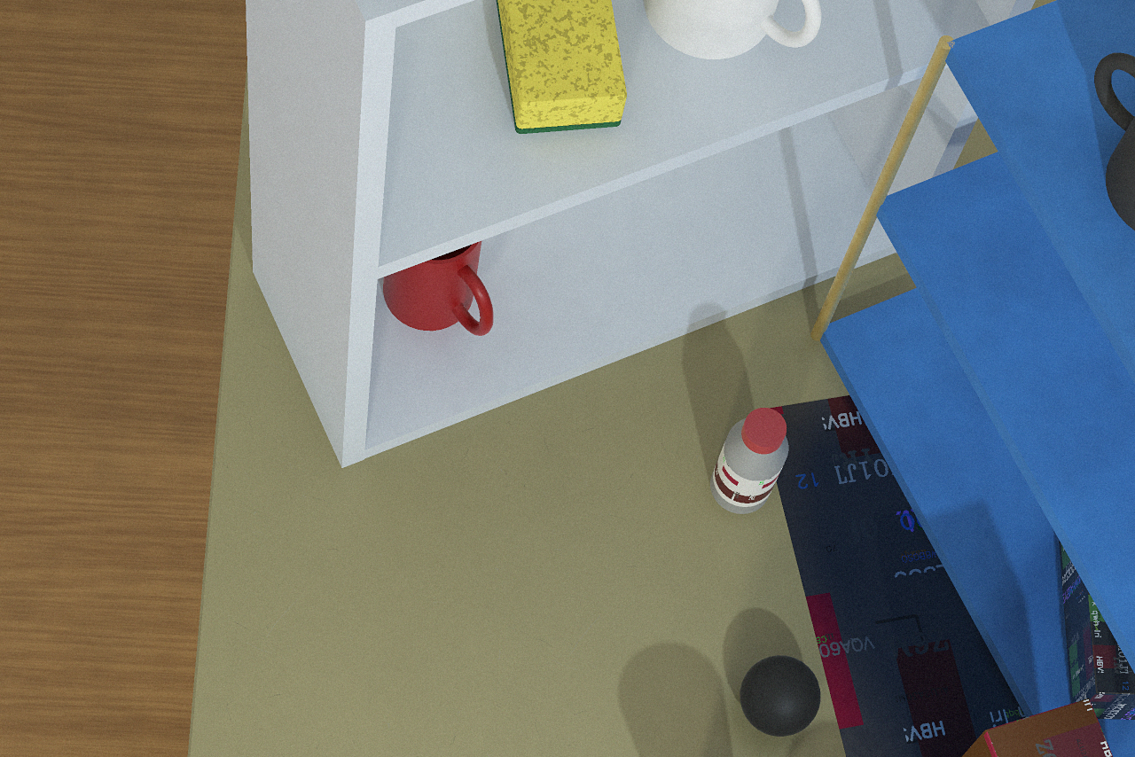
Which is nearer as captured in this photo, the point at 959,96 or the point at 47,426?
the point at 959,96

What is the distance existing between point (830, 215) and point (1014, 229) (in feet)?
0.820

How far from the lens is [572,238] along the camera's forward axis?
2.021 meters

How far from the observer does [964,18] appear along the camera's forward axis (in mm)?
1771

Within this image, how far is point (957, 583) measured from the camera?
195.2 centimetres

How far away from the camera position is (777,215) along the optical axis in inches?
80.54

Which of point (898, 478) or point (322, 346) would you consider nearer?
point (322, 346)

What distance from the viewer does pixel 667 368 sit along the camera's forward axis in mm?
2006

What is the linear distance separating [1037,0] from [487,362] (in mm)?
562

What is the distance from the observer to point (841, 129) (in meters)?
2.075

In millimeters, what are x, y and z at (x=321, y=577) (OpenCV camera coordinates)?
(-176, 142, 1915)

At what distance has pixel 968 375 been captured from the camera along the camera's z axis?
1789 millimetres

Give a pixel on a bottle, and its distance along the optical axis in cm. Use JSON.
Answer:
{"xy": [750, 462], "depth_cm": 188.6}

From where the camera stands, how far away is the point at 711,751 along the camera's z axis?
1892mm

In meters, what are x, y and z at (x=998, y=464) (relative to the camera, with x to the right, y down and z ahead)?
(0.319, 0.063, 1.984)

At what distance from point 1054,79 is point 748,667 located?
51.3 cm

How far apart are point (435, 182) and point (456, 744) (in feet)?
1.393

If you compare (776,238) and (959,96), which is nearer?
(959,96)
